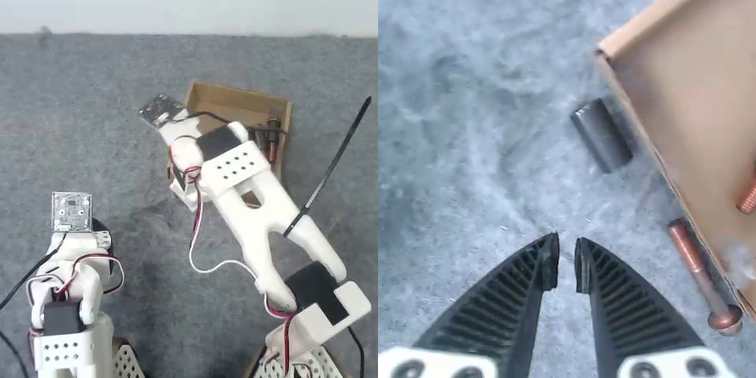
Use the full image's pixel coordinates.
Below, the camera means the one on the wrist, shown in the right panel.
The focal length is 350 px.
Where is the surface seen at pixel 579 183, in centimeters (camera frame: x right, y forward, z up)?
(0.7, 19.4, 0.3)

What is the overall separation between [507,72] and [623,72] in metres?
0.059

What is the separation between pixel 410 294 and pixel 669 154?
0.168 meters

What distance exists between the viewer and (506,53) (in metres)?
0.182

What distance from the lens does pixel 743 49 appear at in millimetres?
174

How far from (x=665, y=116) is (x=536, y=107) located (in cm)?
6.8

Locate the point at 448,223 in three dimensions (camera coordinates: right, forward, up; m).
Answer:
(-0.066, 0.204, -0.020)

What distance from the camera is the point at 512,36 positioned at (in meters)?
0.179

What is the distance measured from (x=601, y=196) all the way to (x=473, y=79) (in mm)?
90

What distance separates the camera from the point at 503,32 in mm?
179

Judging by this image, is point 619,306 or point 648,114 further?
point 648,114

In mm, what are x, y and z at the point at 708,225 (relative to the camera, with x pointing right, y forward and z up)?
(80, 196, -20)

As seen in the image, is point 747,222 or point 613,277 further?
point 747,222

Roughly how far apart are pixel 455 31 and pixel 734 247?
0.621ft

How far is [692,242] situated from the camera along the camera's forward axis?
0.647 feet

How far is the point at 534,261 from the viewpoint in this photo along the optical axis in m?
0.113

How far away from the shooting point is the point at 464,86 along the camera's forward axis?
0.187 meters

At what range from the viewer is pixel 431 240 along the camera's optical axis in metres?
0.206

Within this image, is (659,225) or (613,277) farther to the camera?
(659,225)

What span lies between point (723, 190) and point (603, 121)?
7.9 centimetres

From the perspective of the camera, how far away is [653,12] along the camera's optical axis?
0.488 feet
